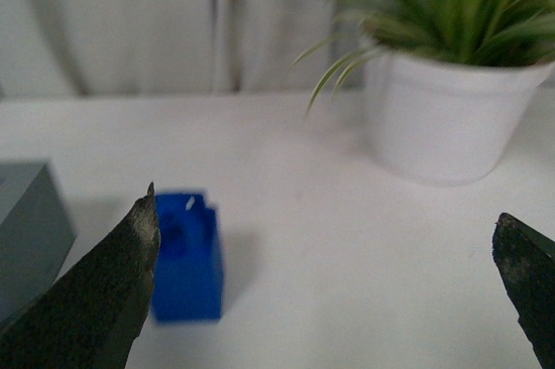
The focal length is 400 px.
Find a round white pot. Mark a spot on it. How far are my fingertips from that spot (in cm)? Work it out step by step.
Where the fingertips would meet: pixel (316, 222), depth ~ 10.0 cm
Round white pot: pixel (429, 117), depth ~ 35.7 cm
Ahead = object depth - fingertip depth = 35.7 - 10.0 = 25.7 cm
Right of the fingertips ~ 12.1 cm
Down from the fingertips ~ -3.5 cm
Total distance = sqrt(ahead**2 + right**2 + down**2) = sqrt(25.7**2 + 12.1**2 + (-3.5)**2) = 28.6 cm
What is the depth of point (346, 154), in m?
0.448
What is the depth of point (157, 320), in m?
0.269
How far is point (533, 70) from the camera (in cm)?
31.8
